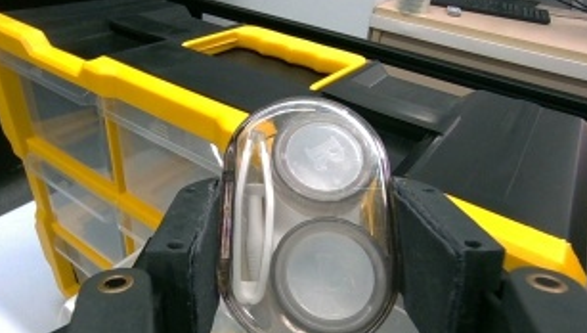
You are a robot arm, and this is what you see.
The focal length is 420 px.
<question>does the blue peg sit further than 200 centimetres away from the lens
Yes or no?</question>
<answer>I can't find the blue peg in this picture.</answer>
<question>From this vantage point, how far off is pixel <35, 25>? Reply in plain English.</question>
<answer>Pixel <35, 25> sits about 29.4 centimetres away.</answer>
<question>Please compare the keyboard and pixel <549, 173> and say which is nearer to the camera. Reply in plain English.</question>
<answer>It's pixel <549, 173>.</answer>
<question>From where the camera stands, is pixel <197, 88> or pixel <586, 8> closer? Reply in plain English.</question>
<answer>Pixel <197, 88>, it seems.</answer>
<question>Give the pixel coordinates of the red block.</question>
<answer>I don't see any red block in this image.</answer>
